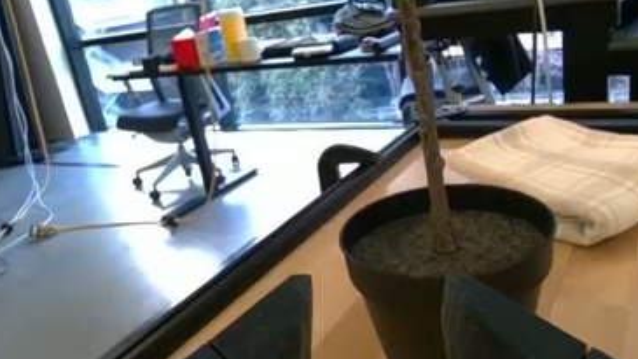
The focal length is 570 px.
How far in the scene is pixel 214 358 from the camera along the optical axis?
0.228 feet

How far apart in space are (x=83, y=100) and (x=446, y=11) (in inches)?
158.55

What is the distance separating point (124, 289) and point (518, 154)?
203.8 cm

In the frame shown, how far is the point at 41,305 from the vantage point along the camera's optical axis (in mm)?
2283

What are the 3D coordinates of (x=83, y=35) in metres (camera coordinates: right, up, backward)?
(-1.850, 1.121, -4.510)

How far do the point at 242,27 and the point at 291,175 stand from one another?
0.952m

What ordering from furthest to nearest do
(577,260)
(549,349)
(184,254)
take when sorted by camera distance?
1. (184,254)
2. (577,260)
3. (549,349)

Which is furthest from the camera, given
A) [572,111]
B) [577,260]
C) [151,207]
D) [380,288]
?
[151,207]

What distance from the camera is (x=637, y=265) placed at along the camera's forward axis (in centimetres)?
42.3

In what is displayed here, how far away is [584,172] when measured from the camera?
50.5 centimetres

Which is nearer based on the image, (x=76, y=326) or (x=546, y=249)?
(x=546, y=249)

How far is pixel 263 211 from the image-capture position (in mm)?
2840

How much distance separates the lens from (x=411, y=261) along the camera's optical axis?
0.318 meters

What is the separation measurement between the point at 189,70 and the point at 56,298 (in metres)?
1.141

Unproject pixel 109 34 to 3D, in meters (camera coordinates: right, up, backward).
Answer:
(-1.606, 1.108, -4.407)

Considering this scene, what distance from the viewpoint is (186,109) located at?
290.7 centimetres

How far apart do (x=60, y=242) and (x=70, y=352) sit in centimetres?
109.9

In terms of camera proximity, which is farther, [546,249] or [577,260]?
[577,260]

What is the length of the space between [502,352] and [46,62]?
4.825m

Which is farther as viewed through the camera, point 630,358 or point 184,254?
point 184,254

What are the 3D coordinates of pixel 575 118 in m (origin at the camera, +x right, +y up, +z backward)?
(0.363, 0.086, -0.792)

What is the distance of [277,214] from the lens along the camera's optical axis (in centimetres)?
276.1

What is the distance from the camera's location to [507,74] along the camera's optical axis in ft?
9.715
